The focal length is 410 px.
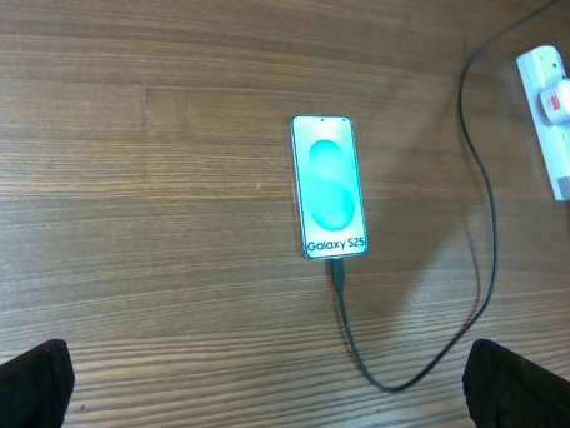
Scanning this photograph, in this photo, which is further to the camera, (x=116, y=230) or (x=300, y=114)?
(x=300, y=114)

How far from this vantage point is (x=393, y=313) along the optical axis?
1.416 ft

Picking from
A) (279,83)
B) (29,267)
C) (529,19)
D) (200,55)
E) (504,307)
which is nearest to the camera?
(29,267)

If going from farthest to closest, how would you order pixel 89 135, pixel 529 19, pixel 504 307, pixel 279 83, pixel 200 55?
pixel 529 19
pixel 504 307
pixel 279 83
pixel 200 55
pixel 89 135

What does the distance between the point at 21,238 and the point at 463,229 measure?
0.453 m

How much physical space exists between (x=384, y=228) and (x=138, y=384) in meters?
0.285

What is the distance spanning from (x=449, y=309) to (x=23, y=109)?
0.466 metres

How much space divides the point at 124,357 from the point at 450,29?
1.744 ft

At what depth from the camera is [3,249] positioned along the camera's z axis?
30.8 cm

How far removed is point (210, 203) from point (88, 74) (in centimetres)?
15.6

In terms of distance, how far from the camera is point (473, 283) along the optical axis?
0.478 meters

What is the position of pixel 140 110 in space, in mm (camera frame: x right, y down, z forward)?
(-131, -93, 363)

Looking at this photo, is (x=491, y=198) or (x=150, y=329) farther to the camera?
(x=491, y=198)

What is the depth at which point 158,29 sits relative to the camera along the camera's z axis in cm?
38.0

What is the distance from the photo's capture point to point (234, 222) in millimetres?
381

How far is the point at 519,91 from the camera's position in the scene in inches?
21.84

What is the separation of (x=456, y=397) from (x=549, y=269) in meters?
0.215

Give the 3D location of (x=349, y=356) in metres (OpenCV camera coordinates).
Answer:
(0.064, 0.142, 0.406)

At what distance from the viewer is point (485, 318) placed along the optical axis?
47.8 cm

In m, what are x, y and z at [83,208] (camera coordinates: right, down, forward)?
(-0.169, -0.005, 0.334)

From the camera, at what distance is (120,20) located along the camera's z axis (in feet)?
1.207

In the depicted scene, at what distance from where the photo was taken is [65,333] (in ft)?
1.037

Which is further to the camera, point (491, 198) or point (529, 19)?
point (529, 19)
